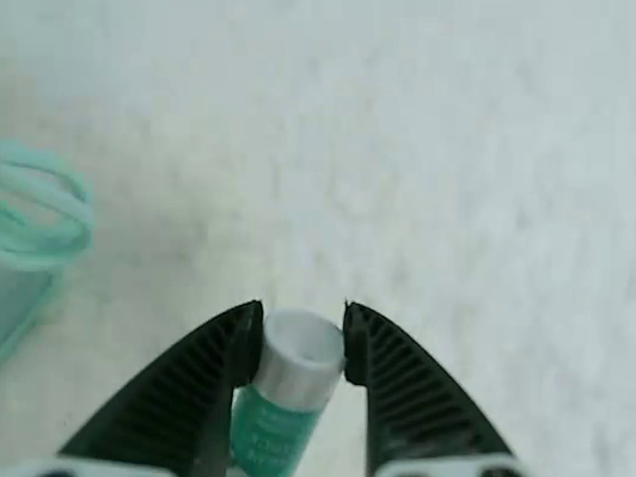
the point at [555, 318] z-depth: 237 millimetres
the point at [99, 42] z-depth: 260 millimetres
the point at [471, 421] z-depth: 94 millimetres
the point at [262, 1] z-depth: 263 millimetres
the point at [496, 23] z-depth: 261 millimetres
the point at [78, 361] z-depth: 229 millimetres
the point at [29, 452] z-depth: 221 millimetres
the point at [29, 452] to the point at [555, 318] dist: 228 millimetres
